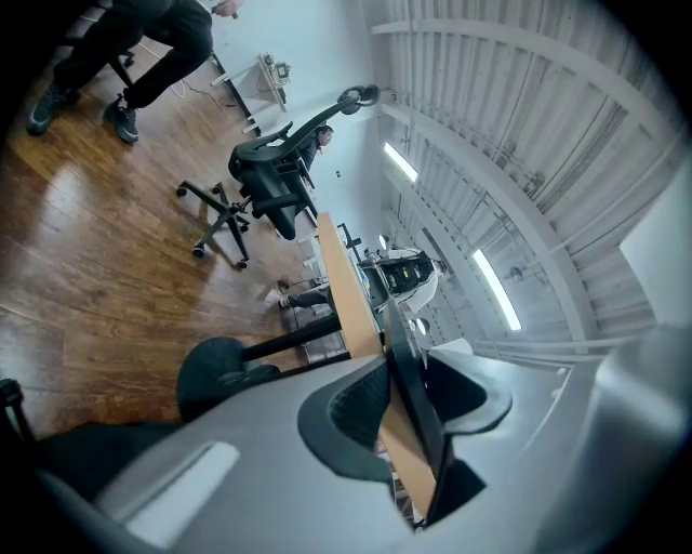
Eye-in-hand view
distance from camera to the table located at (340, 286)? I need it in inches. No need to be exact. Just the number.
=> 6
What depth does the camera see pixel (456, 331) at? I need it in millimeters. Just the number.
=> 4040
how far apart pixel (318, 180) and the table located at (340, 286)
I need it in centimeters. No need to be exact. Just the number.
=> 470
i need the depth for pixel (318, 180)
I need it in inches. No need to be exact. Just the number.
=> 157
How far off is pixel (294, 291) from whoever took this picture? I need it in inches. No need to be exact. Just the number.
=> 70
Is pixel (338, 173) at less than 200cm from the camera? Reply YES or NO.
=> NO
